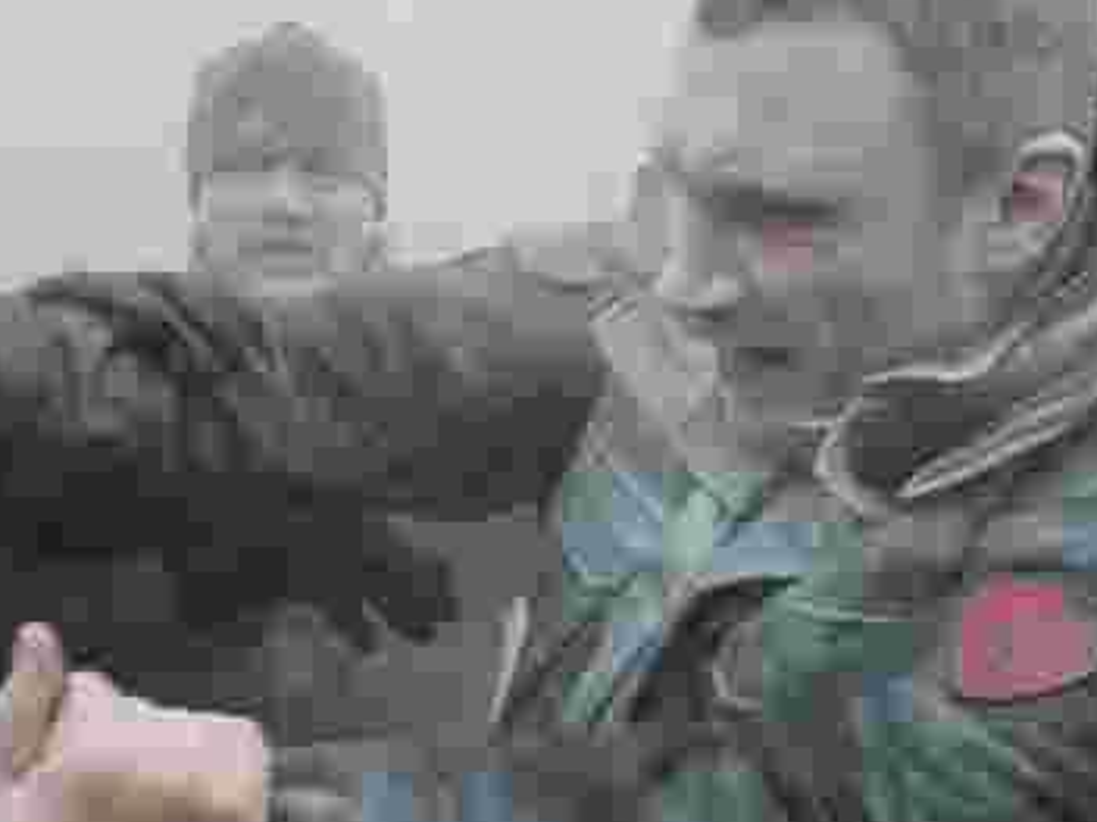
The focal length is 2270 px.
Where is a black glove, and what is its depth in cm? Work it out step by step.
Position in the image: (323, 579)
Endpoints: (170, 570), (454, 582)
Apparent size = √((454 − 170)² + (582 − 570)²) = 284 px
Physical size ≈ 15.2 cm
Depth = focal length × physical size ÷ apparent size = 2270 × 15.2 ÷ 284 = 121.5 cm
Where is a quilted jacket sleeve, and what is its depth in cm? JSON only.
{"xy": [239, 404], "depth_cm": 109.0}
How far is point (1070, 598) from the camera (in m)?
0.914
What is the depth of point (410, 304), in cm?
114.5
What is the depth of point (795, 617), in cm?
96.2
